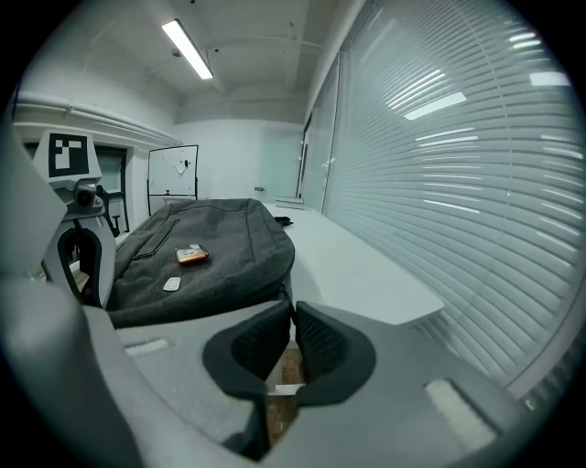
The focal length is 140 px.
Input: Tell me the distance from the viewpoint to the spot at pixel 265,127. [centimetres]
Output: approximately 257.1 cm
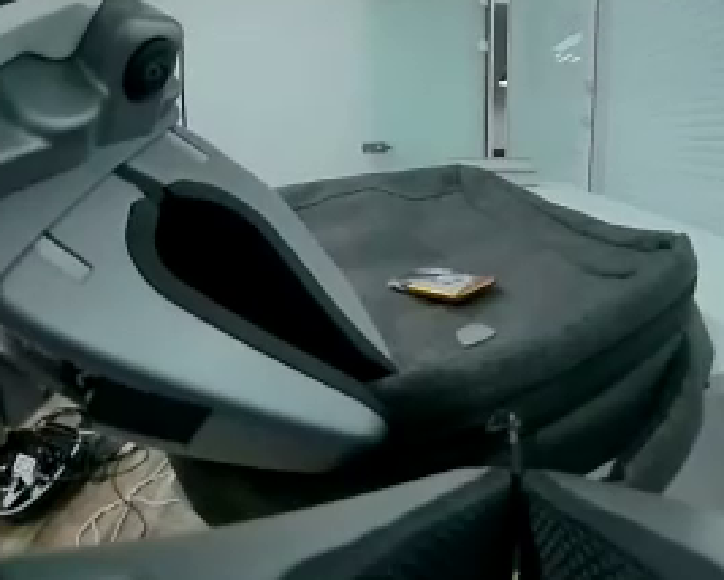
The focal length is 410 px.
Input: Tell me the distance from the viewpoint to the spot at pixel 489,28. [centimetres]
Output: approximately 263.3 cm
